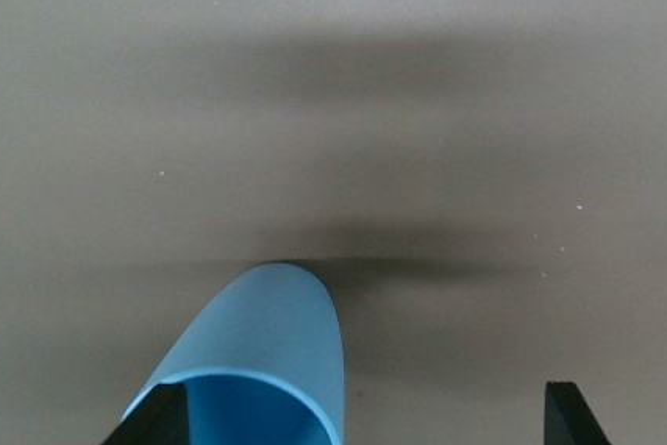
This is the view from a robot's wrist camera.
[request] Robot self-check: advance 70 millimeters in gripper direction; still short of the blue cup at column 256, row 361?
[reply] No
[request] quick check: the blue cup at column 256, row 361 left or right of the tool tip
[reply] Left
